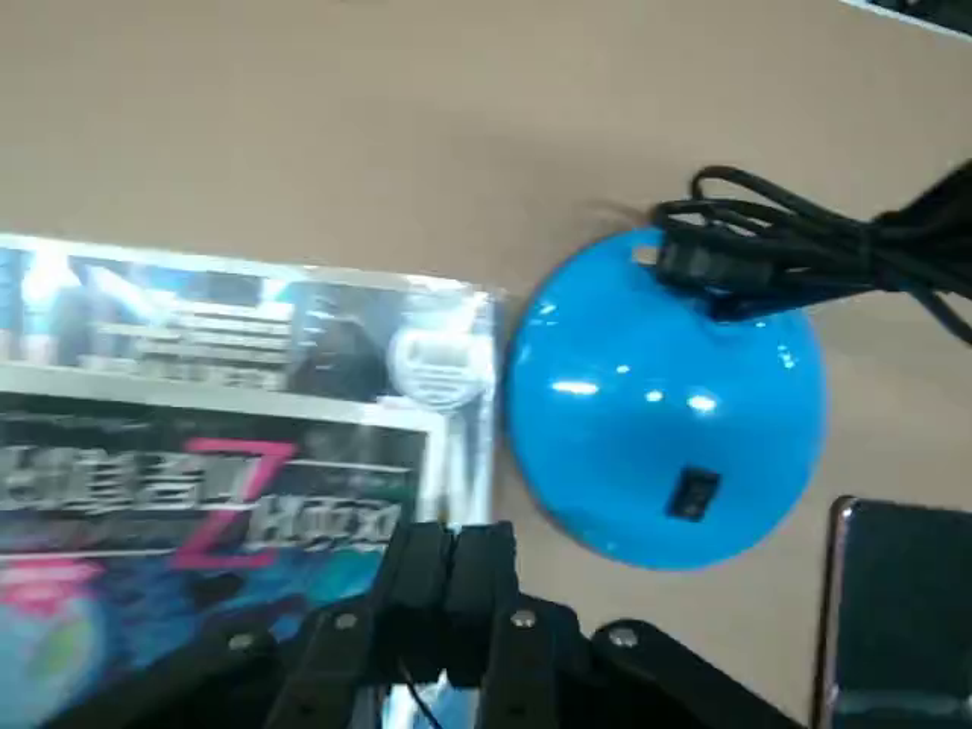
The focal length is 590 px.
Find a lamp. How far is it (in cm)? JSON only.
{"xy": [653, 412], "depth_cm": 23.5}
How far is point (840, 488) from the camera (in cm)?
26.0
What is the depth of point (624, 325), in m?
0.23
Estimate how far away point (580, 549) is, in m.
0.23
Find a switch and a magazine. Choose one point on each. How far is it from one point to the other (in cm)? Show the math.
Switch: pixel (694, 492), depth: about 20.8 cm
Magazine: pixel (199, 457), depth: about 18.1 cm
Offset across the image: about 16.3 cm
Depth offset = 20.8 - 18.1 = 2.7 cm
Straight-line distance = sqrt(offset across the image^2 + depth offset^2) = sqrt(16.3^2 + 2.7^2) = 16.5 cm
